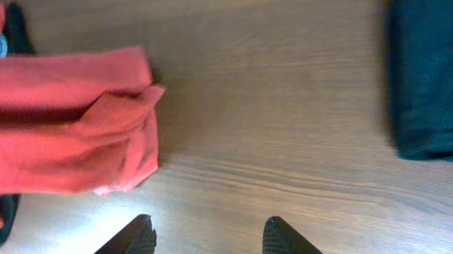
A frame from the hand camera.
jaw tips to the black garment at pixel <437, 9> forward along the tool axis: 224 millimeters
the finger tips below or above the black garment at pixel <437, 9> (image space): Below
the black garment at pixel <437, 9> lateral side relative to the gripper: Right
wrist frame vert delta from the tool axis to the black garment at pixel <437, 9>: Up by 65 millimeters
